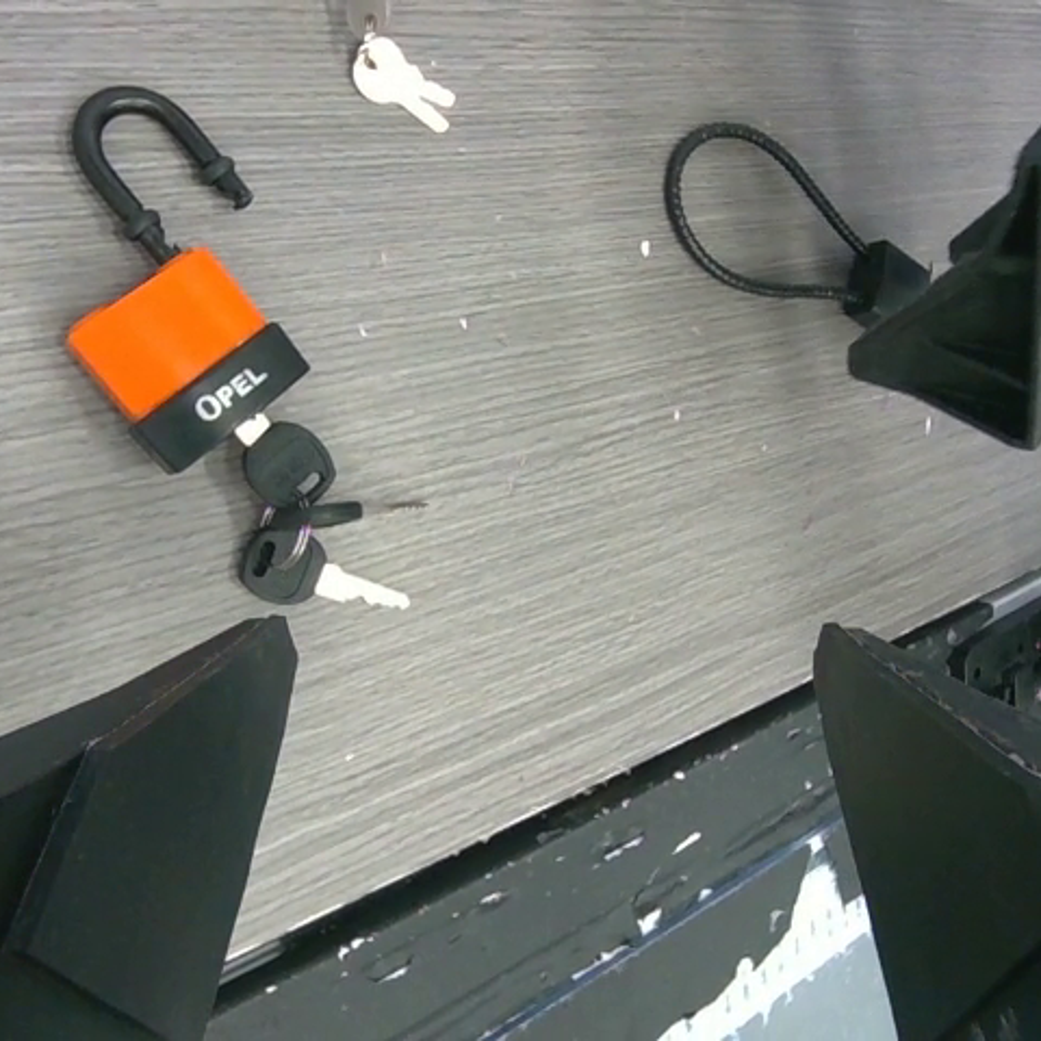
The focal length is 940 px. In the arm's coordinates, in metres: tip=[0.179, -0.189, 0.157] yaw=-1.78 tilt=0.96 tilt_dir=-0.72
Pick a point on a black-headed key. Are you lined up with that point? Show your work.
Black-headed key: pixel (289, 471)
Where the gripper would land, going straight down: (266, 555)
Gap right in the image ≈ 0.003 m
Gap up in the image ≈ 0.023 m
Image right, in the arm's axes = (cos(yaw), sin(yaw)) = (cos(-1.78), sin(-1.78)) = (-0.208, -0.978)
Image up, in the arm's axes = (-sin(yaw), cos(yaw)) = (0.978, -0.208)
Move = gap right × image right + gap up × image up = 0.003 × (-0.208, -0.978) + 0.023 × (0.978, -0.208) = (0.022, -0.008) m
Goal = tip + move = (0.179, -0.189) + (0.022, -0.008) = (0.201, -0.197) m
Length of the move = √(0.022² + (-0.008)²) = 0.023 m
Lined up (within 0.02 m)? 0.023 ≥ 0.02, so no
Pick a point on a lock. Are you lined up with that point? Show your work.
Lock: pixel (181, 348)
Where the gripper would land, going straight down: (266, 555)
Gap right in the image ≈ -0.026 m
Gap up in the image ≈ 0.055 m
Image right, in the arm's axes = (cos(yaw), sin(yaw)) = (cos(-1.78), sin(-1.78)) = (-0.208, -0.978)
Image up, in the arm's axes = (-sin(yaw), cos(yaw)) = (0.978, -0.208)
Move = gap right × image right + gap up × image up = -0.026 × (-0.208, -0.978) + 0.055 × (0.978, -0.208) = (0.059, 0.014) m
Goal = tip + move = (0.179, -0.189) + (0.059, 0.014) = (0.238, -0.175) m
Length of the move = √(0.059² + 0.014²) = 0.061 m
Lined up (within 0.02 m)? 0.061 ≥ 0.02, so no
